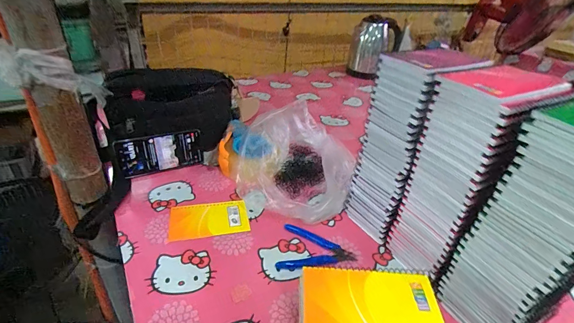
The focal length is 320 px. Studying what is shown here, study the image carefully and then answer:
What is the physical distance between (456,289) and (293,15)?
1.16m

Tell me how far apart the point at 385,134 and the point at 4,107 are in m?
1.21

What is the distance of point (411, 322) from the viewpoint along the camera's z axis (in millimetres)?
293

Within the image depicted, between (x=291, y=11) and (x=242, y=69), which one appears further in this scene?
(x=242, y=69)

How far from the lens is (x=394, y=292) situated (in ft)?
1.04

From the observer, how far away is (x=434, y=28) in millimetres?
1614

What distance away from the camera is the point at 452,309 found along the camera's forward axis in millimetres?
424

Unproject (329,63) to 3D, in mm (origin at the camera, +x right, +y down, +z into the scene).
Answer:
(199, -461, 1491)

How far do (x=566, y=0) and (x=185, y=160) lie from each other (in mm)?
1715

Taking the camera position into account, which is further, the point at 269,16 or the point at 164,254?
the point at 269,16

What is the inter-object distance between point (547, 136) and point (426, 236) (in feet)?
0.68

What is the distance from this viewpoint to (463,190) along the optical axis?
0.38 m

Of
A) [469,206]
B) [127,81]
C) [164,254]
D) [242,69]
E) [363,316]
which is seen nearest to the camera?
[363,316]

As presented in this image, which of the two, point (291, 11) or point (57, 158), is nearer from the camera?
point (57, 158)

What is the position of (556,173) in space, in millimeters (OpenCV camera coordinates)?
(250, 11, 293)

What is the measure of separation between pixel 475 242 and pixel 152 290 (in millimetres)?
418

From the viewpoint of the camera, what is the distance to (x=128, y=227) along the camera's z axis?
52.3cm

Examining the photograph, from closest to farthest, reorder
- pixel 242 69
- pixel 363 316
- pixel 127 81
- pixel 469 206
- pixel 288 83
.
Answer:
pixel 363 316 < pixel 469 206 < pixel 127 81 < pixel 288 83 < pixel 242 69

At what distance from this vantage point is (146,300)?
1.366 ft

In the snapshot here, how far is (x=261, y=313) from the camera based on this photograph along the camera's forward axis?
41.2cm

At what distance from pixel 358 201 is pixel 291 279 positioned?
0.601 ft

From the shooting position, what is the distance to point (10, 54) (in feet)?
1.39

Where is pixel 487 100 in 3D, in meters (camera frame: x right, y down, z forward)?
(0.209, -0.064, 0.328)
